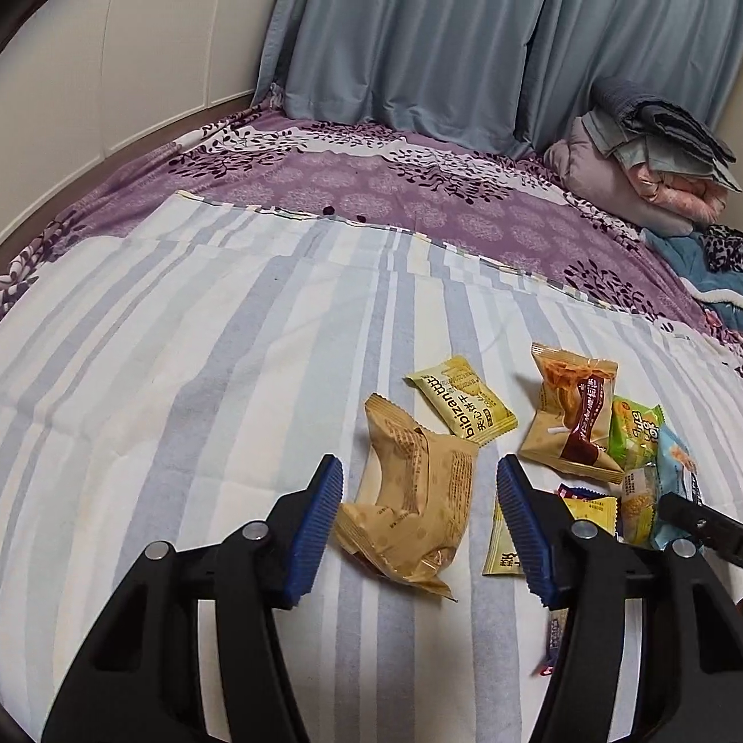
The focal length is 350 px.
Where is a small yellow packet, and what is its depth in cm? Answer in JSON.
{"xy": [461, 400], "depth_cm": 23.8}
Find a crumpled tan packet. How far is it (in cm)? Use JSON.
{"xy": [415, 503], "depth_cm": 15.7}
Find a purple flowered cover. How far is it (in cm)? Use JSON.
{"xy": [364, 178], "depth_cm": 67.0}
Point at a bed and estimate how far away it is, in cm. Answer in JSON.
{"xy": [192, 355], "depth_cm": 22.2}
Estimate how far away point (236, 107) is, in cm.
78.9
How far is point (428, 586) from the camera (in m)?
0.148
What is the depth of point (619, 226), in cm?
96.1
